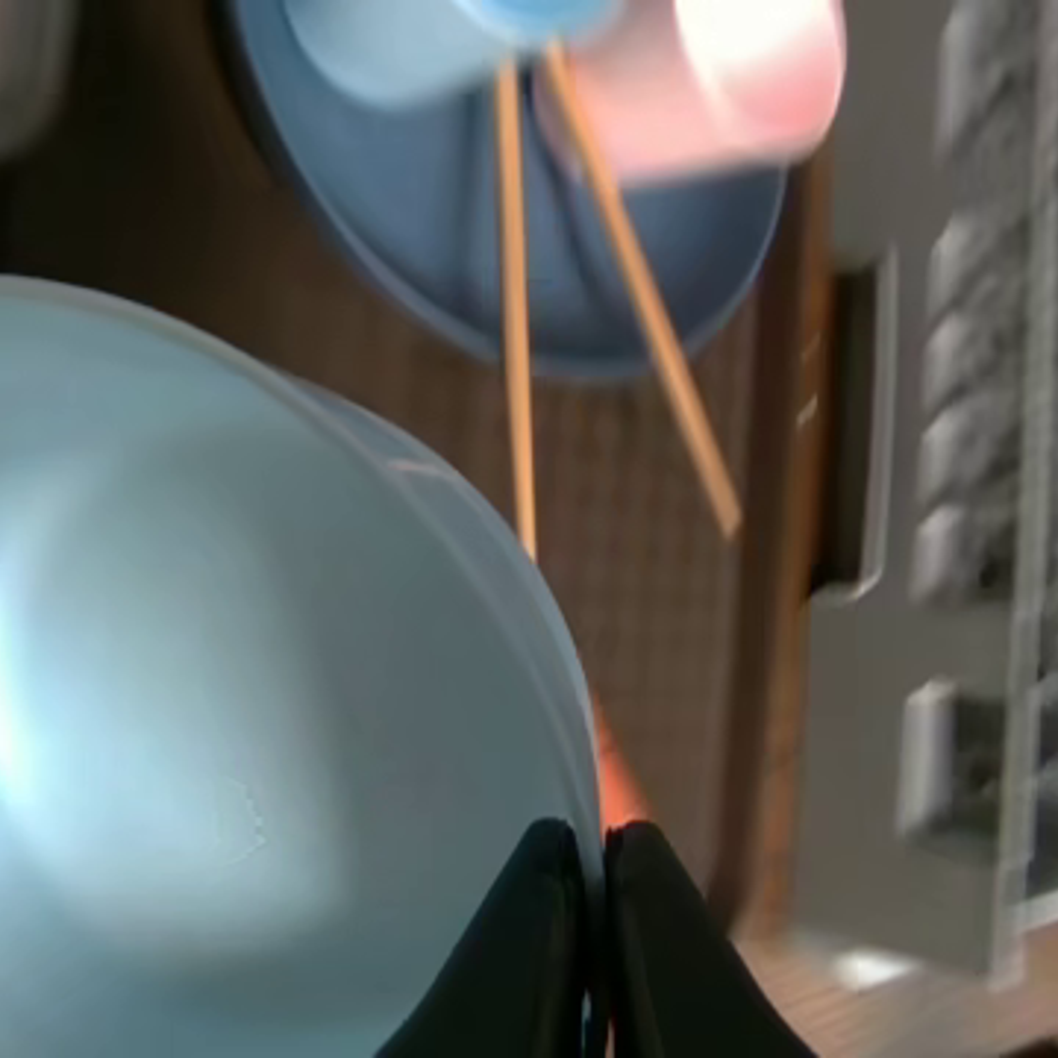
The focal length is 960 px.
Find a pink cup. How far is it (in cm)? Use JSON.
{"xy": [709, 74], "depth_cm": 26.7}
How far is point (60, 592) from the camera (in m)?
0.127
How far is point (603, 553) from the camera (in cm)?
35.8
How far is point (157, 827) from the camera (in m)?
0.132
